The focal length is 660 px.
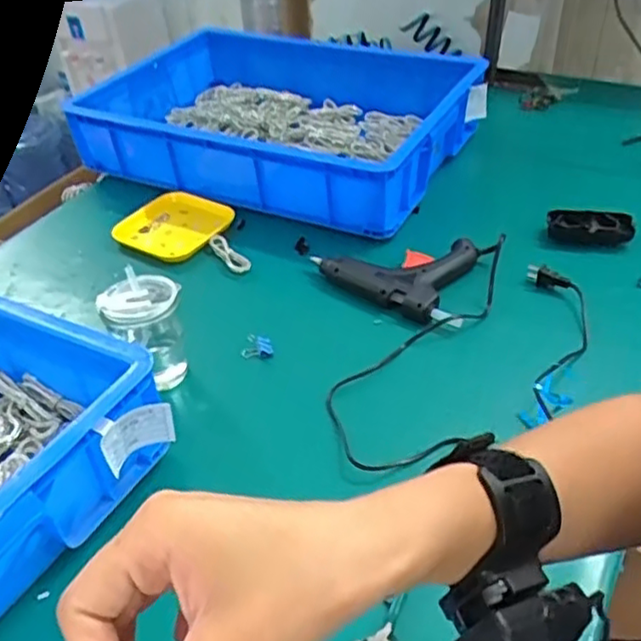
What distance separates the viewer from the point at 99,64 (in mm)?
1751

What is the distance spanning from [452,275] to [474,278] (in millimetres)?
28

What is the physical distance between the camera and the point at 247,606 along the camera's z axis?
203mm

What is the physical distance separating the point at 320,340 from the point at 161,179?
16.37 inches

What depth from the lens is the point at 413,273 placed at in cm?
73.8

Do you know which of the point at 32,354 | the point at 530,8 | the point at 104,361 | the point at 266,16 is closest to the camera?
the point at 104,361

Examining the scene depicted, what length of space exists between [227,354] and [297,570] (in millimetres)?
524

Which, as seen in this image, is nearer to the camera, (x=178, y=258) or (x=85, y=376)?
(x=85, y=376)

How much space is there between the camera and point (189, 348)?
719mm

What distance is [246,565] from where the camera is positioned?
206 millimetres

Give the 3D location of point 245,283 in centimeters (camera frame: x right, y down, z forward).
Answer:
(-9.2, -4.5, 80.8)

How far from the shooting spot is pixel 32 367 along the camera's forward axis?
0.676m

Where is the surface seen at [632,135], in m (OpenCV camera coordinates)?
(0.379, -0.225, 0.804)

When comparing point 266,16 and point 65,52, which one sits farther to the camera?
point 65,52

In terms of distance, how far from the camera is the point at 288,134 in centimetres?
99.2

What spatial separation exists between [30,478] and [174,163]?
564mm

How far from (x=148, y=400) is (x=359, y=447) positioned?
20.1 centimetres

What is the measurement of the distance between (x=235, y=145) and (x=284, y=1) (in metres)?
0.699

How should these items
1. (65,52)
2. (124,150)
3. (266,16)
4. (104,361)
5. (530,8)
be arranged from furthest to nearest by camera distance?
(65,52)
(266,16)
(124,150)
(530,8)
(104,361)

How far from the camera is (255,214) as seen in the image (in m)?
0.899

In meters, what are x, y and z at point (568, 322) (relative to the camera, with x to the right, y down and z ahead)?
(0.264, 0.002, 0.706)

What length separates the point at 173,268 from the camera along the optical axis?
0.836m

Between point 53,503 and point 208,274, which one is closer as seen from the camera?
point 53,503
